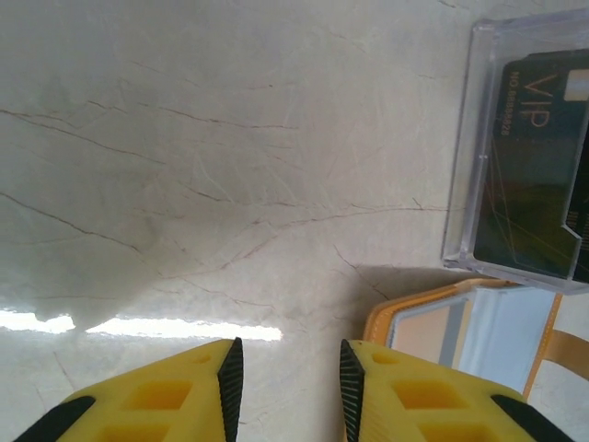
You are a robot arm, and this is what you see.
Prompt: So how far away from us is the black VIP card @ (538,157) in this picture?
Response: Somewhere near 14.3 cm.

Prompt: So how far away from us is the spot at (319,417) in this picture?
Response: Somewhere near 16.1 cm.

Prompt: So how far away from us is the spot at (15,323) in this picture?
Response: Somewhere near 9.9 cm.

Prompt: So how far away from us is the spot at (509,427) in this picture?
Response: Somewhere near 5.4 cm.

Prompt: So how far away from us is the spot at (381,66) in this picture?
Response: Somewhere near 13.1 cm.

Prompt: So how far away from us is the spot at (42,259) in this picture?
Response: Somewhere near 9.8 cm.

